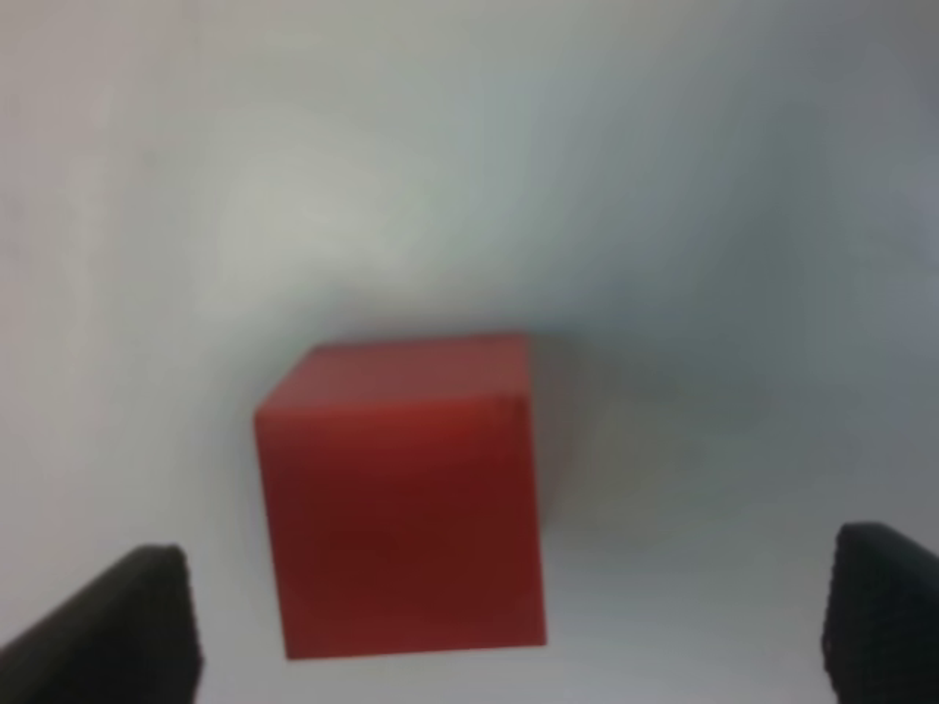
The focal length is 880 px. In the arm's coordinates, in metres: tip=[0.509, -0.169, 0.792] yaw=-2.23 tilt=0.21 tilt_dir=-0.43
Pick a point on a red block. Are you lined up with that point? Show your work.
Red block: pixel (396, 443)
Where the gripper would land: (501, 551)
Error right in the image ≈ -0.015 m
Error up in the image ≈ 0.016 m
Image right, in the arm's axes = (cos(yaw), sin(yaw)) = (cos(-2.23), sin(-2.23)) = (-0.612, -0.790)
Image up, in the arm's axes = (-sin(yaw), cos(yaw)) = (0.790, -0.612)
Move = error right × image right + error up × image up = -0.015 × (-0.612, -0.790) + 0.016 × (0.790, -0.612) = (0.022, 0.002) m
Target = tip + move = (0.509, -0.169) + (0.022, 0.002) = (0.531, -0.167) m
Distance to move = √(0.022² + 0.002²) = 0.022 m
Lined up (within 0.02 m)? 0.022 ≥ 0.02, so no
